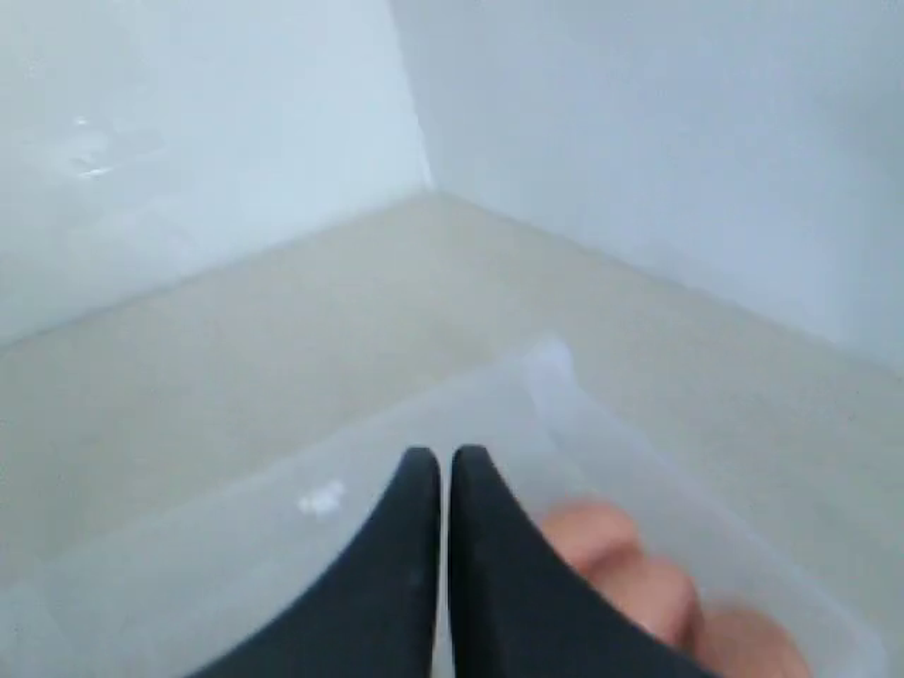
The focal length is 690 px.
<question>The gripper tips — how far from the brown egg @ (739, 643)? Reply in plain English.</question>
<answer>The brown egg @ (739, 643) is 206 mm away.</answer>
